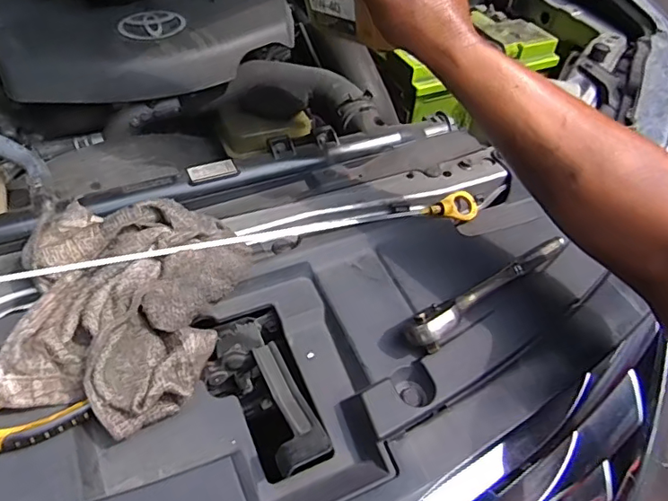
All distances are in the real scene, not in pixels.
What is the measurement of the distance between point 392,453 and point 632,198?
238mm

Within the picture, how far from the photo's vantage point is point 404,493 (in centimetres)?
34.5

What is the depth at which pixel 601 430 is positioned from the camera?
483 mm

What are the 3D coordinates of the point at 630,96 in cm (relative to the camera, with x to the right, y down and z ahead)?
(38.3, -19.9, 66.7)

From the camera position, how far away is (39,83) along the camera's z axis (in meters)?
0.565

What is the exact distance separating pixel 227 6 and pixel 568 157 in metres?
0.480

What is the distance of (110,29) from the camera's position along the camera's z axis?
1.958ft

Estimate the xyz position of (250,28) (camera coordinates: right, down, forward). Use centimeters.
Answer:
(-10.3, -27.5, 64.6)

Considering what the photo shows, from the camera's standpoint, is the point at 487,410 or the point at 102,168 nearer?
the point at 487,410

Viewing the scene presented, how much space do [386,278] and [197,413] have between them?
0.193m

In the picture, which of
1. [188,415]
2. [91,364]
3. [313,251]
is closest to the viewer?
[91,364]

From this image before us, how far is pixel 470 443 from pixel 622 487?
263 millimetres

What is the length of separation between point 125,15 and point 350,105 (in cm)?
28.7

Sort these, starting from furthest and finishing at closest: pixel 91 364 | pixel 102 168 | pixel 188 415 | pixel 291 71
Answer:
pixel 291 71 > pixel 102 168 > pixel 188 415 > pixel 91 364

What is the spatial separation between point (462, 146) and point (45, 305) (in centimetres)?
43.6

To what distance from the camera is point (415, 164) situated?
0.571 meters

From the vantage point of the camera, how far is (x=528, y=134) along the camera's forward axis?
377 mm

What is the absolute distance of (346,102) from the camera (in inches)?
23.77

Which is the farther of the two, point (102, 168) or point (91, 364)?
point (102, 168)

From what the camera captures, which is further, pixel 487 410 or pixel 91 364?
pixel 487 410

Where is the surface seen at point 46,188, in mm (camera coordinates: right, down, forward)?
(-264, -56, 480)

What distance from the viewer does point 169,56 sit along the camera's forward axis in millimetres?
594

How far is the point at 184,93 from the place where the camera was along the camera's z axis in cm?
60.3
